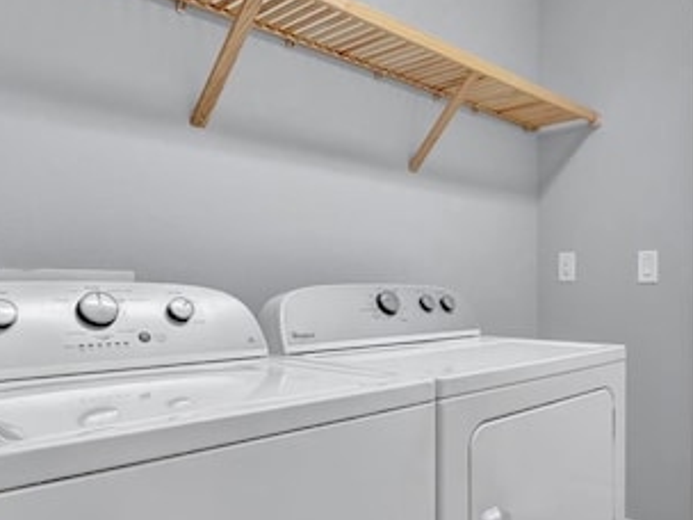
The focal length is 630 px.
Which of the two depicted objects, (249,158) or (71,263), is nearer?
(71,263)

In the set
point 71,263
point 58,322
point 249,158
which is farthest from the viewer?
point 249,158

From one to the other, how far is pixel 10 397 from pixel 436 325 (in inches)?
41.4

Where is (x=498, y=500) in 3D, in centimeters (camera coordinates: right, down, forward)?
(29, 45, 113)

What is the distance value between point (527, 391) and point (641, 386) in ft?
4.13

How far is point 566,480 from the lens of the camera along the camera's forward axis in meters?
1.28

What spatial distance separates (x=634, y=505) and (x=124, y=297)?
196 centimetres

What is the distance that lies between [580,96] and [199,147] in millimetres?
1555

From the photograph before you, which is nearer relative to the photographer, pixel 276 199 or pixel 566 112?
pixel 276 199

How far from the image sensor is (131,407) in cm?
91

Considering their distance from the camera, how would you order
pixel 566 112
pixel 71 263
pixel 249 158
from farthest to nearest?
pixel 566 112
pixel 249 158
pixel 71 263

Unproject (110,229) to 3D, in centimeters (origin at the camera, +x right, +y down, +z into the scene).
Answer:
(-49, -6, 152)

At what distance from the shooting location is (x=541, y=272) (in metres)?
2.56

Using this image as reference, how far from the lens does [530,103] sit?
86.2 inches

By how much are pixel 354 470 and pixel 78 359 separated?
54cm

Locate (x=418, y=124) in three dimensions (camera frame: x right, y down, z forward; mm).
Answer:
(259, -455, 2118)

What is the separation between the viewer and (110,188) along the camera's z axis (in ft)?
5.02

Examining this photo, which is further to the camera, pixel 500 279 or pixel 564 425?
pixel 500 279

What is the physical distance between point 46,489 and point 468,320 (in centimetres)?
135

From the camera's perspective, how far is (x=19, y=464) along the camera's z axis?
26.9 inches

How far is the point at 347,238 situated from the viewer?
6.27 ft

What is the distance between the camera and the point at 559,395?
127 cm

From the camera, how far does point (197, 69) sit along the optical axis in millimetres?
1656
